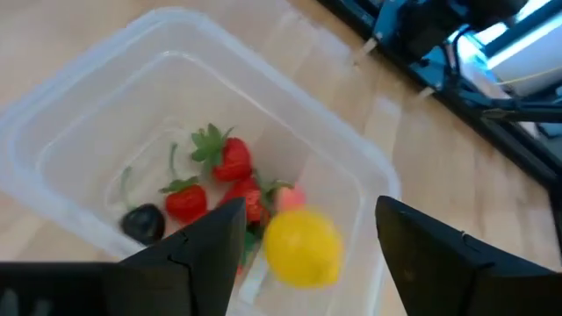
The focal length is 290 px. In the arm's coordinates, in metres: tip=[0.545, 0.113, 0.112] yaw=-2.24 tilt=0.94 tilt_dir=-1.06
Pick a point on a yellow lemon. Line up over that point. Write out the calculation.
Yellow lemon: pixel (302, 246)
Going straight down, the gripper lands at: (227, 255)
Gap right in the picture ≈ 0.030 m
Gap up in the picture ≈ -0.001 m
Picture right, in the arm's axes = (cos(yaw), sin(yaw)) = (cos(-2.24), sin(-2.24)) = (-0.620, -0.784)
Picture up, in the arm's axes = (-sin(yaw), cos(yaw)) = (0.784, -0.620)
Move = gap right · picture right + gap up · picture up = 0.030 · (-0.620, -0.784) + (-0.001) · (0.784, -0.620) = (-0.019, -0.023) m
Target = tip + move = (0.545, 0.113) + (-0.019, -0.023) = (0.526, 0.090) m
Length of the move = √((-0.019)² + (-0.023)²) = 0.030 m
Lined up before the move (within 0.02 m)? 0.030 ≥ 0.02, so no
